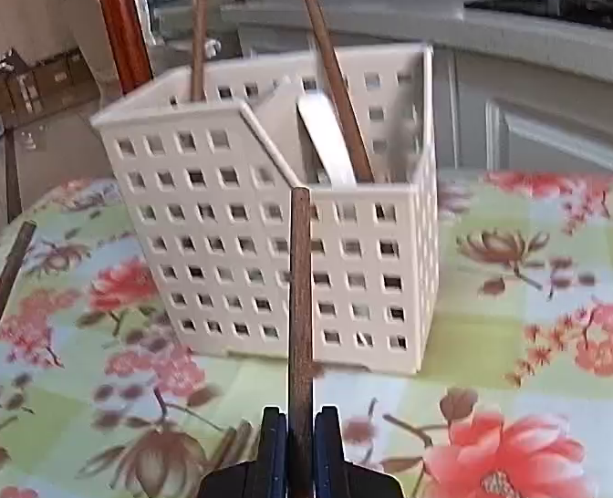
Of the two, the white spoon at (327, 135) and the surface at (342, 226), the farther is the white spoon at (327, 135).
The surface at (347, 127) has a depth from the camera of 27.7 centimetres.
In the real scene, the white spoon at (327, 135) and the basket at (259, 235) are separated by 6.4 centimetres, point to point.
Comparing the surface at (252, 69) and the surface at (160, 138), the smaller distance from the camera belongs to the surface at (160, 138).
